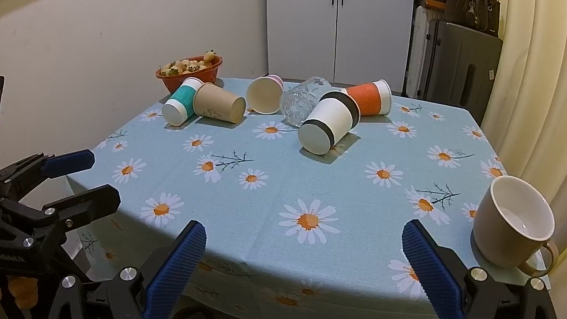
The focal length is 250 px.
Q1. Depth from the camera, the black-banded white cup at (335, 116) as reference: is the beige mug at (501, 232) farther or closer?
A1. closer

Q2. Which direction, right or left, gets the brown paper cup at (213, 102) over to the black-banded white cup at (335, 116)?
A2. right

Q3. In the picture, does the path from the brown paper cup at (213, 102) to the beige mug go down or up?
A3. down

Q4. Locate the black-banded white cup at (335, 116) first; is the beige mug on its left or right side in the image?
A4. right

